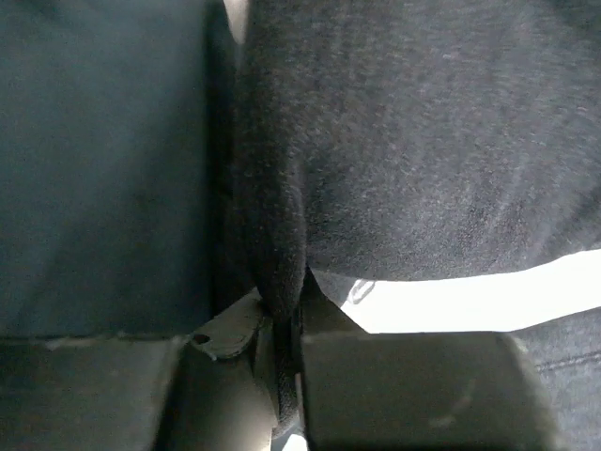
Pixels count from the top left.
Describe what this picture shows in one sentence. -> A close-up from a gripper's camera shows two dark jaws at the bottom edge meeting at a fold of dark grey cloth, with more dark material on the left and a bright white area on the right.
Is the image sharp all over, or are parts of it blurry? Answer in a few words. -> Parts of it are blurry
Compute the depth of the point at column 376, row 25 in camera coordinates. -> Roughly 13.1 cm
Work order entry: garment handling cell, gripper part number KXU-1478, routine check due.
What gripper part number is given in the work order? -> KXU-1478
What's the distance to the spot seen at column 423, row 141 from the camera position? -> Roughly 14.5 cm
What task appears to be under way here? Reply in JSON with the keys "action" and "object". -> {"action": "gripping or handling", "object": "dark fabric"}
